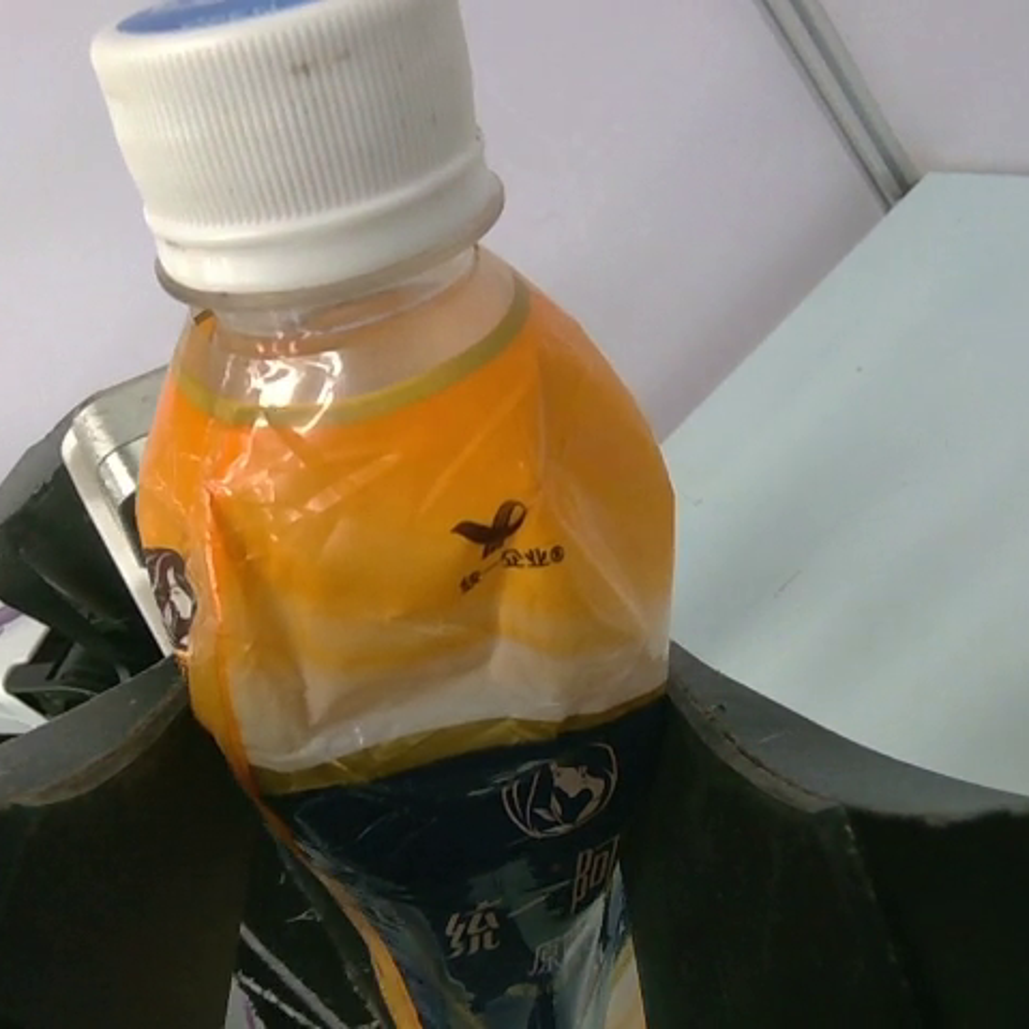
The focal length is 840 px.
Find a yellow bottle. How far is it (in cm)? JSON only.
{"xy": [404, 504], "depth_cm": 7.9}
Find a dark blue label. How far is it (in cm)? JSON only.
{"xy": [476, 858], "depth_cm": 9.5}
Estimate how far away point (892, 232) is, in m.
0.764
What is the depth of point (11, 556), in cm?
23.8
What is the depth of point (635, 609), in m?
0.092
